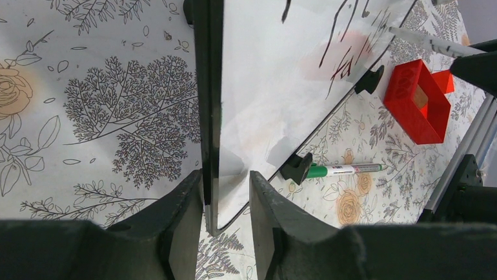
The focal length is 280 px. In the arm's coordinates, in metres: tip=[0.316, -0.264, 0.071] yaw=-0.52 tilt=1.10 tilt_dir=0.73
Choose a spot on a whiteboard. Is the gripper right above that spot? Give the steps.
Whiteboard: pixel (297, 61)
Where the gripper would land: (225, 176)
Error right in the picture: about 0.001 m
Error up in the picture: about 0.046 m
Picture right, in the arm's axes = (cos(yaw), sin(yaw)) = (cos(-0.52), sin(-0.52)) = (0.868, -0.497)
Picture up, in the arm's axes = (-sin(yaw), cos(yaw)) = (0.497, 0.868)
Move = error right * picture right + error up * picture up = 0.001 * (0.868, -0.497) + 0.046 * (0.497, 0.868) = (0.024, 0.039) m
Goal = tip + move = (0.316, -0.264) + (0.024, 0.039) = (0.340, -0.225) m
Distance to move = sqrt(0.024^2 + 0.039^2) = 0.046 m
Lined up (within 0.02 m)? 0.046 >= 0.02, so no
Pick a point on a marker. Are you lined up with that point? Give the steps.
Marker: pixel (318, 171)
Where the gripper would land: (225, 176)
Error right in the picture: about 0.132 m
Error up in the picture: about 0.007 m
Picture right, in the arm's axes = (cos(yaw), sin(yaw)) = (cos(-0.52), sin(-0.52)) = (0.868, -0.497)
Picture up, in the arm's axes = (-sin(yaw), cos(yaw)) = (0.497, 0.868)
Move = error right * picture right + error up * picture up = 0.132 * (0.868, -0.497) + 0.007 * (0.497, 0.868) = (0.118, -0.060) m
Goal = tip + move = (0.316, -0.264) + (0.118, -0.060) = (0.434, -0.324) m
Distance to move = sqrt(0.118^2 + (-0.060)^2) = 0.132 m
Lined up (within 0.02 m)? 0.132 >= 0.02, so no
